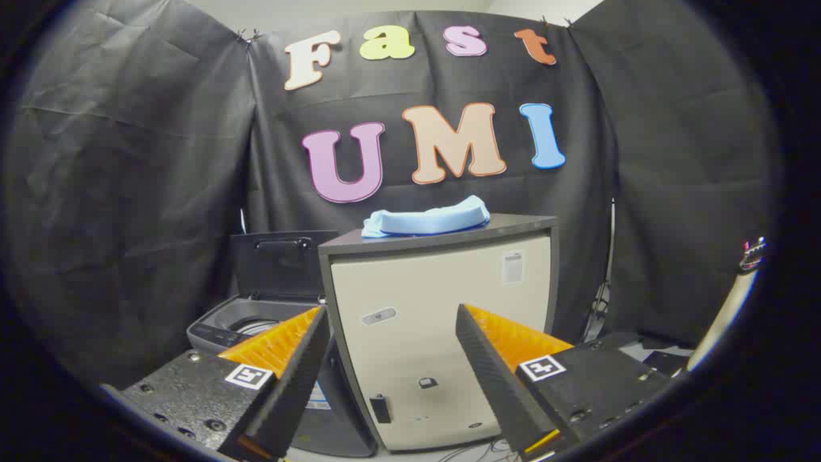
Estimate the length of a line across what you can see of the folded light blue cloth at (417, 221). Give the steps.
True span ≈ 21.3 cm
Edges: (361, 230), (488, 210)
Span in the image = √((488 - 361)² + (230 - 210)²) = 129 px
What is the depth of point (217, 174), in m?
0.71
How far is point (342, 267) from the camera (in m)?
0.36
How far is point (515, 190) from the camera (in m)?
0.83
